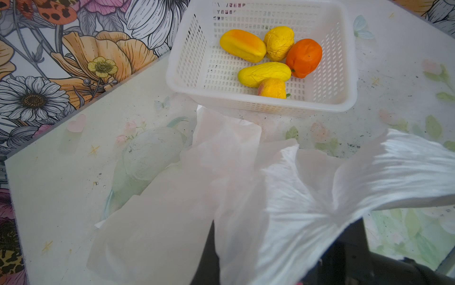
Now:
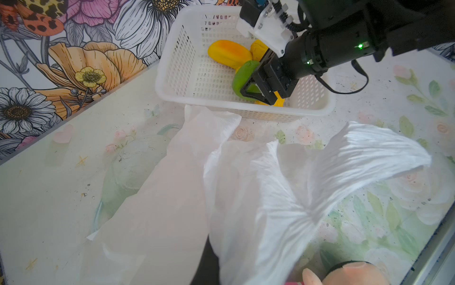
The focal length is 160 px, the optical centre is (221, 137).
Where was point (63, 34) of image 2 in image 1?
[76, 23]
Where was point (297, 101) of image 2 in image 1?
[313, 95]
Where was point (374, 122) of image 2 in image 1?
[397, 121]
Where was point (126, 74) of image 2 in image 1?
[137, 65]
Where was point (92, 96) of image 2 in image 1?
[104, 86]
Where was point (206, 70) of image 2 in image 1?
[217, 62]
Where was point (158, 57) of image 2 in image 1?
[169, 48]
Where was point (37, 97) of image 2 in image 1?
[52, 86]
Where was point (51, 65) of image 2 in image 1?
[65, 55]
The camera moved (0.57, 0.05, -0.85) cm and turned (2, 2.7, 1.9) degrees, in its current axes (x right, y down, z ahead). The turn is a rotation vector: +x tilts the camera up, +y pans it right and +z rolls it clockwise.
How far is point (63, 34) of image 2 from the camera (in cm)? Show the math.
Same point in image 1: (76, 23)
Lens distortion: small, but non-square pixels can throw off triangulation
Depth ≈ 33.3 cm
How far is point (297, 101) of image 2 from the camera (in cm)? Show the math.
Same point in image 1: (313, 95)
Lens distortion: small
With the camera's turn undone = (313, 95) rotated by (-2, -2.7, -1.9) degrees = (301, 99)
Disparity in x = 301 - 297 = 4 px, too small to triangulate
Depth ≈ 39.4 cm
